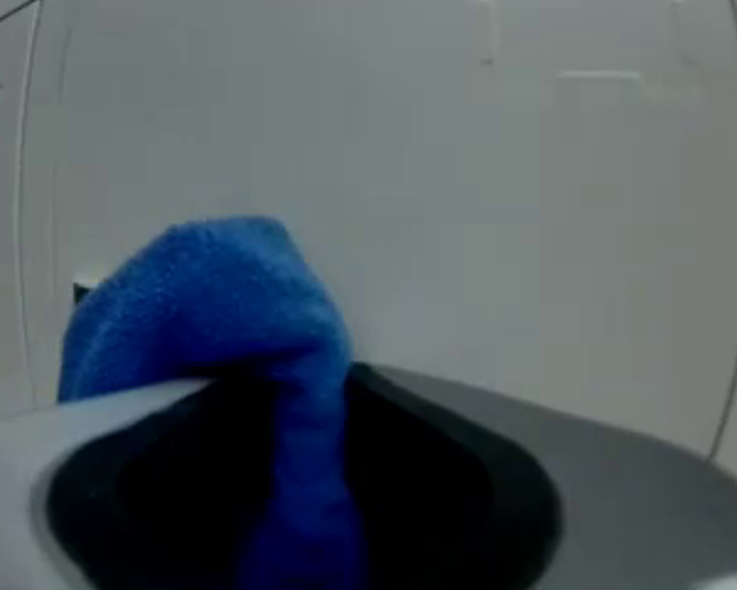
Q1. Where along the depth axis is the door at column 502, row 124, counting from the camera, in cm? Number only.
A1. 9.3

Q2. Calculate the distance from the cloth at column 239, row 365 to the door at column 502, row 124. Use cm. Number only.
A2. 9.4

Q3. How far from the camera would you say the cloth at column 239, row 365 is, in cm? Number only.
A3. 9.3

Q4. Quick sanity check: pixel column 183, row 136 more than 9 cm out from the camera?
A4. Yes.

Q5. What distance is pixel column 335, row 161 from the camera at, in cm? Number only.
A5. 10.3

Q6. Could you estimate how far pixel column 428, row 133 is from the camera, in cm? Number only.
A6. 9.7

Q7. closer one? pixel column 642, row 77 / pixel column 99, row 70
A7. pixel column 642, row 77

